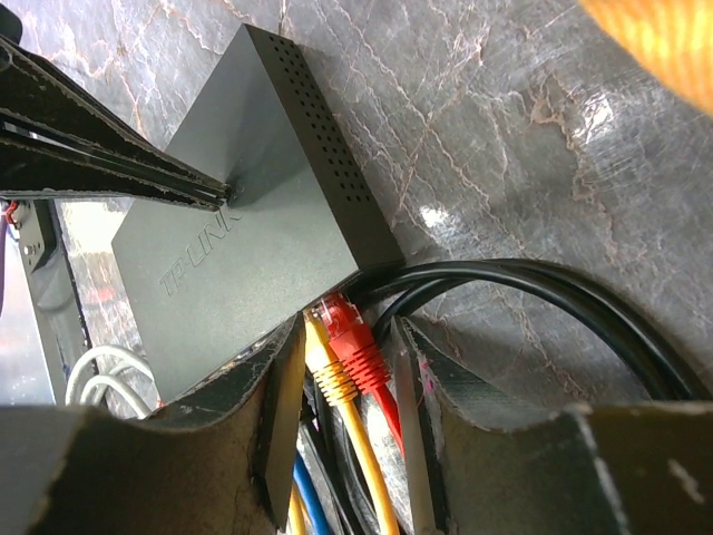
The point at (368, 280) appears at a camera distance of 152 millimeters.
Measured point to point, the point at (62, 470) and the point at (116, 279) are 322 millimeters apart.
The camera's distance to the point at (116, 279) comes out to 315 millimeters.
The camera's distance to the point at (211, 226) comes out to 180 millimeters.
By my estimate, the point at (19, 377) is 518 millimeters from the camera.
